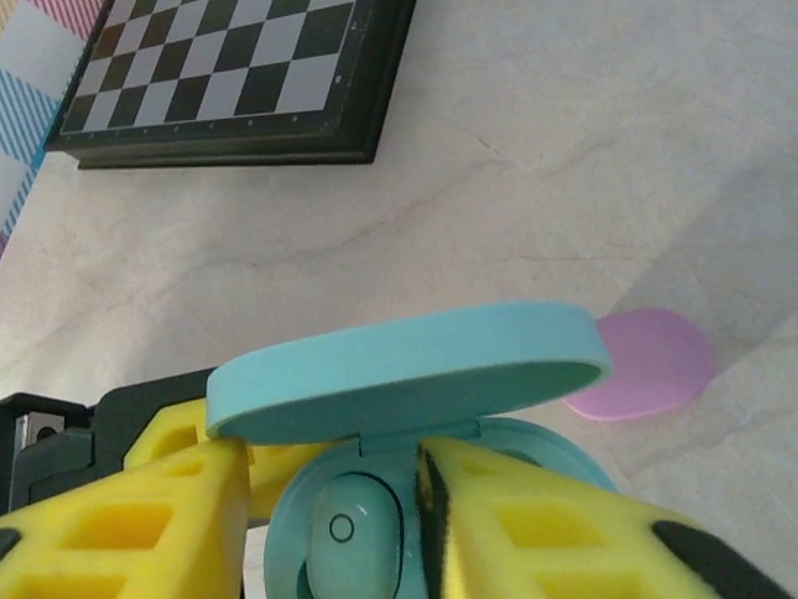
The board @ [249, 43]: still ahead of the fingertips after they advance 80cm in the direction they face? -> No.
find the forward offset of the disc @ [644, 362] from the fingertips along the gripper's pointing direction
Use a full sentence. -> Measured along the approach axis, the fingertips are short of the disc @ [644, 362] by 11.5cm.
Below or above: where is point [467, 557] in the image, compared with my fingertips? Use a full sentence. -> In the image, point [467, 557] is below the fingertips.
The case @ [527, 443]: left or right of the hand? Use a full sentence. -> In this image, the case @ [527, 443] sits on the gripper's right.
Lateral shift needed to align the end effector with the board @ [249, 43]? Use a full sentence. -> The lateral offset of the board @ [249, 43] from the gripper fingertips is 5.7cm to the left.
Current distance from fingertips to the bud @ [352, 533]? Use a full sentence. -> Measured at the fingertips, my distance to the bud @ [352, 533] is 1.0cm.
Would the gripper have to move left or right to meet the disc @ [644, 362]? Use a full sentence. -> In this image, the disc @ [644, 362] sits on the gripper's right.
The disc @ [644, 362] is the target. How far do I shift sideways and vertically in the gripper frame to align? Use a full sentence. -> The alignment correction needed for the disc @ [644, 362] in the gripper frame is 12.5cm to the right and 6.7cm down.
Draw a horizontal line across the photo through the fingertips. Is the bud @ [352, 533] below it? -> Yes.
